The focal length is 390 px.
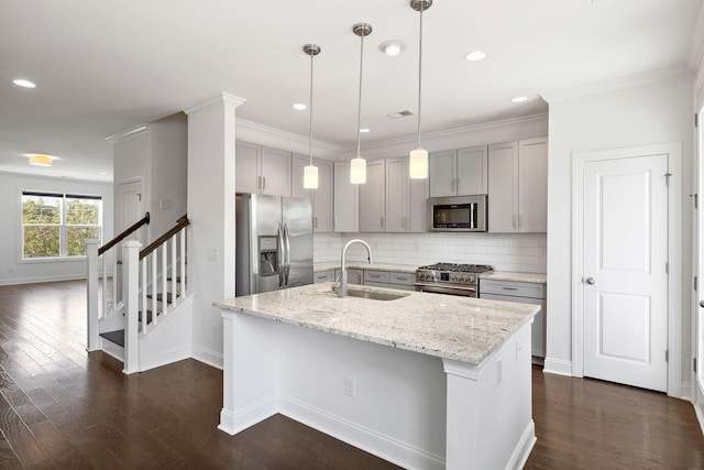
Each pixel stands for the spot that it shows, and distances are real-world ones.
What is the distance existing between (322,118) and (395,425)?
3.42 metres

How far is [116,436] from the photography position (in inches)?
102

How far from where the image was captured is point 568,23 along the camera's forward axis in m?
2.48

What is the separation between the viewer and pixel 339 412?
8.34 feet

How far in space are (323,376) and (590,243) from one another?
106 inches

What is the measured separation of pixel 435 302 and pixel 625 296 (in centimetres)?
197

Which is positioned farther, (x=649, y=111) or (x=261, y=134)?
(x=261, y=134)

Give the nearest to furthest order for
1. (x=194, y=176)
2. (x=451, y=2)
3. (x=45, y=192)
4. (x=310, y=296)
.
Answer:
(x=451, y=2)
(x=310, y=296)
(x=194, y=176)
(x=45, y=192)

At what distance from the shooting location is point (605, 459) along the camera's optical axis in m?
2.33

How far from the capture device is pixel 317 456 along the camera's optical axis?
2.34 metres

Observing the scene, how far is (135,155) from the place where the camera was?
17.0ft

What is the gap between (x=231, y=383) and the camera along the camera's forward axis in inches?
103

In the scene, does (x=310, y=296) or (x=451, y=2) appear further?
(x=310, y=296)

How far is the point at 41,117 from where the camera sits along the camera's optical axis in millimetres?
4512

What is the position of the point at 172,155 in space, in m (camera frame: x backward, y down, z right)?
(-5.02, -1.02, -2.32)

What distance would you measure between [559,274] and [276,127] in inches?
143

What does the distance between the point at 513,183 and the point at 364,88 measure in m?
1.99

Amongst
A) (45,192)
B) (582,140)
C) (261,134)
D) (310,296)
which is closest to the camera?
(310,296)

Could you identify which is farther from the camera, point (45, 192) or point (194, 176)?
point (45, 192)

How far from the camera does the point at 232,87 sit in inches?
142

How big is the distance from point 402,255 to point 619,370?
9.54ft

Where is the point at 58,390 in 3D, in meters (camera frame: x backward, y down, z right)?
(-3.31, 1.32, -2.49)

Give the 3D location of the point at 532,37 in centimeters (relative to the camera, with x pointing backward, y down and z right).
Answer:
(-266, -134, 123)
